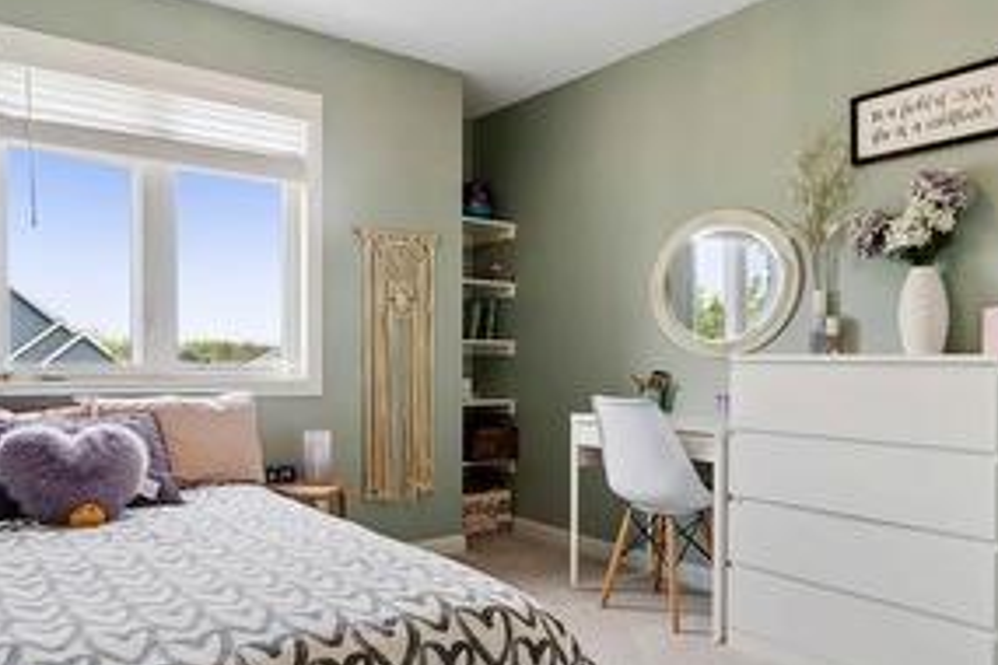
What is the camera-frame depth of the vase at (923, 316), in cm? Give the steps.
Opposite edges: (923, 265), (923, 356)
Real size across the line of sight ≈ 30.5 cm
Size in pixels = 356 − 265 = 91 px
Focal length ≈ 750 px
Distance = focal length × real size / size in pixels = 750 × 30.5 / 91 = 251.4 cm
